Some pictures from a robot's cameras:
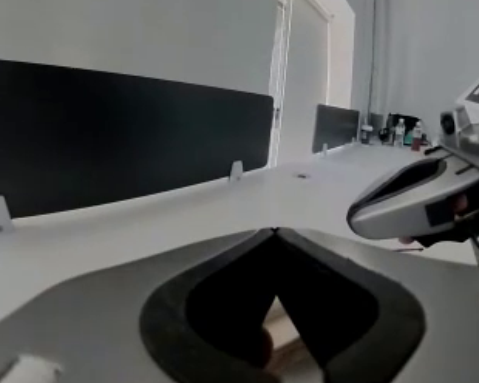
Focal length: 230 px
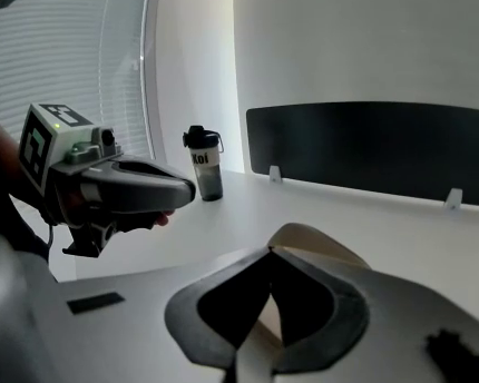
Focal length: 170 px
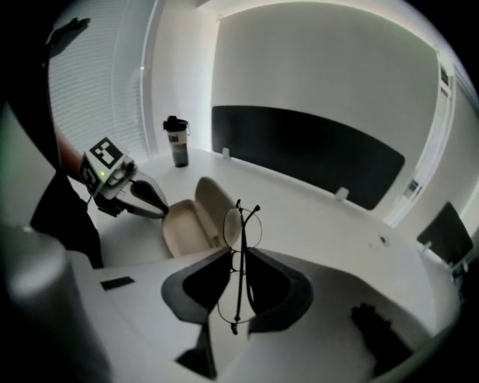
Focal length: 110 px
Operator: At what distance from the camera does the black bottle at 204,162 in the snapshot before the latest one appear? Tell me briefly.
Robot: Roughly 42.8 cm.
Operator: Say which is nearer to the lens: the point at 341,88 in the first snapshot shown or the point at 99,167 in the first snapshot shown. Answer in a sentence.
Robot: That would be the point at 99,167 in the first snapshot shown.
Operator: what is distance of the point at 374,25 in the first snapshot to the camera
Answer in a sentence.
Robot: Its depth is about 163.9 cm.
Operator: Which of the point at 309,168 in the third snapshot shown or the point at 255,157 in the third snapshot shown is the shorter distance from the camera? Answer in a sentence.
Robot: The point at 309,168 in the third snapshot shown is closest.
